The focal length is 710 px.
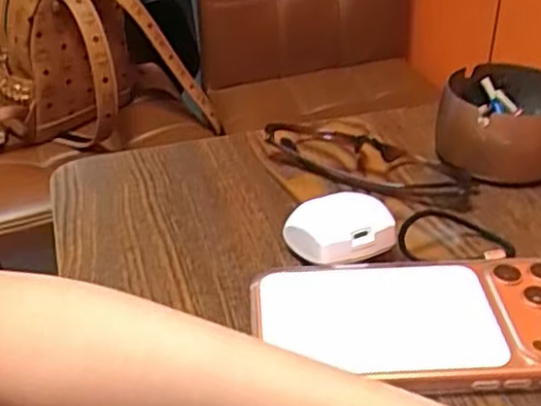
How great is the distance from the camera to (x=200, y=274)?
392 mm

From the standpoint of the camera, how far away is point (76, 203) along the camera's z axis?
0.45 m

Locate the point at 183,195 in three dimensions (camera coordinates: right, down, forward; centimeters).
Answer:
(-5.6, -0.5, 46.1)

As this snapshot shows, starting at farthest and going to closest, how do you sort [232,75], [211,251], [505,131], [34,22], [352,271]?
[232,75] → [34,22] → [505,131] → [211,251] → [352,271]

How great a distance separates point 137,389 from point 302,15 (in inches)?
45.73

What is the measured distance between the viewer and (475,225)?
41.8cm

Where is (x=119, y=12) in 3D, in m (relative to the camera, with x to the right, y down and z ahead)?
(-0.244, -0.310, 1.162)

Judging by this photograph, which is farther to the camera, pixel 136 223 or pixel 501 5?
pixel 501 5

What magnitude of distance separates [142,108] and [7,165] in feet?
0.93

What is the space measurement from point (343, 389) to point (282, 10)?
1.16 meters

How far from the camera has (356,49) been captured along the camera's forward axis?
143.3 cm

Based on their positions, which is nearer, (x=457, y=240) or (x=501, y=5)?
(x=457, y=240)

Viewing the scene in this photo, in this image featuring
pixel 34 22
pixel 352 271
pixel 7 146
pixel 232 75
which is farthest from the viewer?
pixel 232 75

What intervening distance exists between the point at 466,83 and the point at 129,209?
9.77 inches

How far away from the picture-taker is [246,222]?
16.92 inches

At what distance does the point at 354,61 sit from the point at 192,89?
0.40 m

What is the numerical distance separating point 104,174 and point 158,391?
248mm

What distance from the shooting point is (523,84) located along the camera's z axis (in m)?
0.50

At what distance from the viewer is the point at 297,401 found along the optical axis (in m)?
0.24

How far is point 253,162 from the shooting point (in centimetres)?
49.1

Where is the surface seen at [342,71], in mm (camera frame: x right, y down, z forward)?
(138, -252, 1368)

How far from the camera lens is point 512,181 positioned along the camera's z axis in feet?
1.54

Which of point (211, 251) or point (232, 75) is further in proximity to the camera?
point (232, 75)
